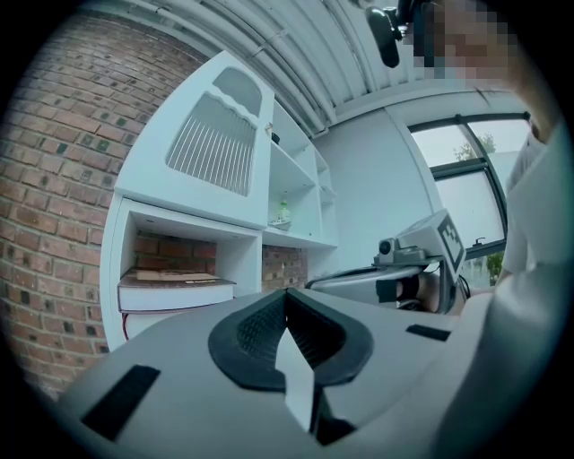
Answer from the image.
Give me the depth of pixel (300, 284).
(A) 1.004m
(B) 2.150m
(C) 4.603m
A
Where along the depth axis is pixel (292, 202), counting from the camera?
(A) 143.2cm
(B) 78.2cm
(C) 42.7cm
B
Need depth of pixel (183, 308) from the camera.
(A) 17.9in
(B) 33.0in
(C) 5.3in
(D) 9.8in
C
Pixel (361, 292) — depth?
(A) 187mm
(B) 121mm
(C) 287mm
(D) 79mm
D
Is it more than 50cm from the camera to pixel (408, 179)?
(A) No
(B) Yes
B
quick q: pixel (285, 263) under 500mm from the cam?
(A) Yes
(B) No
B
